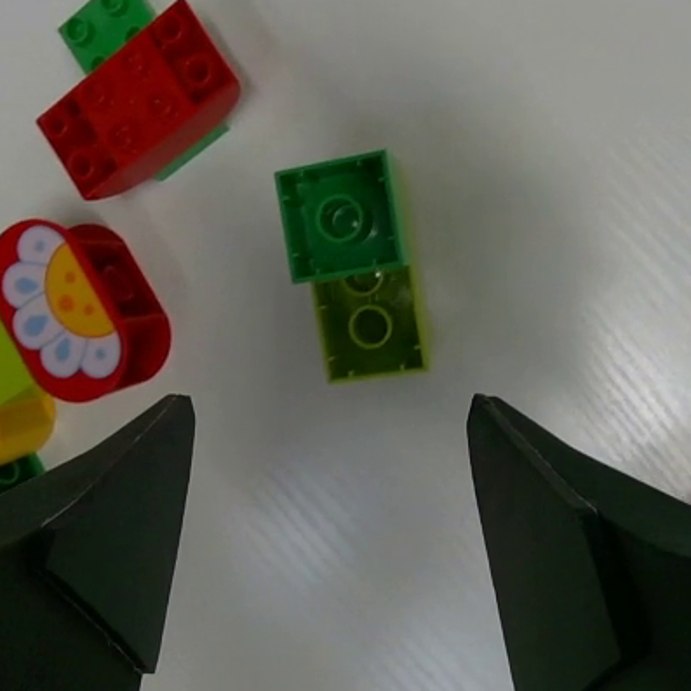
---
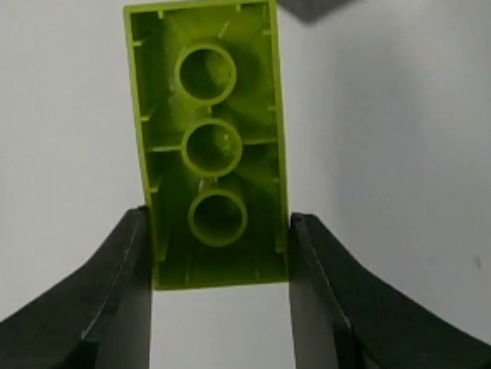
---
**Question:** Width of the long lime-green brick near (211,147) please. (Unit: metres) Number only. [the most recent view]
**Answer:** 0.032

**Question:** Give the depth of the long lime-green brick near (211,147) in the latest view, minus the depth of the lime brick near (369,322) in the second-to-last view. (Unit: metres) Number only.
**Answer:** -0.059

